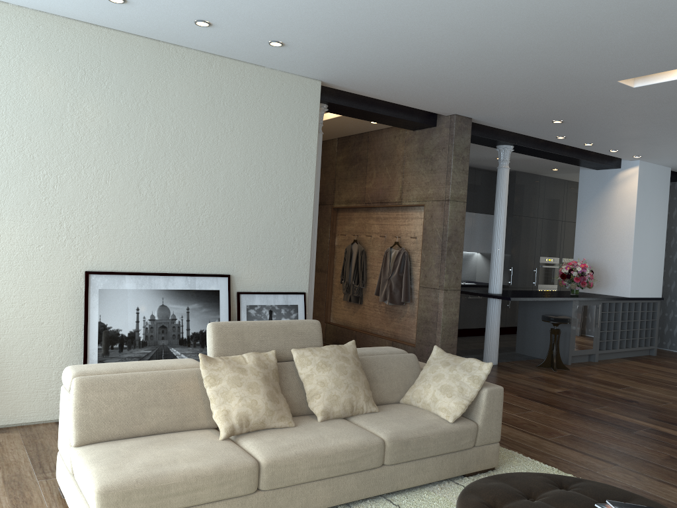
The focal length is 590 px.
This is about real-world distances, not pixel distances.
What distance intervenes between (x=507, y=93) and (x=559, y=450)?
3.23m

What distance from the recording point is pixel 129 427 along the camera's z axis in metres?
3.04

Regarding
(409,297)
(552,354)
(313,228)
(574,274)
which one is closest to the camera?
(313,228)

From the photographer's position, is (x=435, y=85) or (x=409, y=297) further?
(x=409, y=297)

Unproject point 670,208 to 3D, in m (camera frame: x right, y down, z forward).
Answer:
(5.73, -0.79, 10.12)

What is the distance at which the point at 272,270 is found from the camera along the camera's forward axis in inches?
211

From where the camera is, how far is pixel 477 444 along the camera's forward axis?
3.78 m

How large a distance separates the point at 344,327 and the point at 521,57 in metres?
4.64

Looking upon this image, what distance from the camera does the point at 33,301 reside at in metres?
4.28

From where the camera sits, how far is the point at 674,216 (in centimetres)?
1006

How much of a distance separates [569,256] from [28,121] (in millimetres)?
10135

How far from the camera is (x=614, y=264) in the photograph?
9004mm

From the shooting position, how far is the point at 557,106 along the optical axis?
596cm

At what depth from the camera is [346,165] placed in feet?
27.2

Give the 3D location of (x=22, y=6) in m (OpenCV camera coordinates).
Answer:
(-2.23, -1.75, 4.14)

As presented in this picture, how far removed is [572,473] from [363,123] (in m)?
4.78

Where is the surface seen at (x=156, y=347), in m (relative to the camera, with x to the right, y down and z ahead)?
(-1.45, 0.75, 4.68)

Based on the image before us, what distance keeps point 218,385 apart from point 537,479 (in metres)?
1.73

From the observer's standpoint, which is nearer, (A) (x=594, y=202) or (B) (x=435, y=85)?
(B) (x=435, y=85)

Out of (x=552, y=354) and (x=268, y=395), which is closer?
(x=268, y=395)

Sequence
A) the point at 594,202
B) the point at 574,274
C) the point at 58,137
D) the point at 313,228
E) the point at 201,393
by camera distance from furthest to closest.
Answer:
the point at 594,202 > the point at 574,274 > the point at 313,228 > the point at 58,137 > the point at 201,393

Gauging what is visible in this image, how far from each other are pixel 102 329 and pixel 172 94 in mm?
1940

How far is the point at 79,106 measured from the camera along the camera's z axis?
4.38 metres
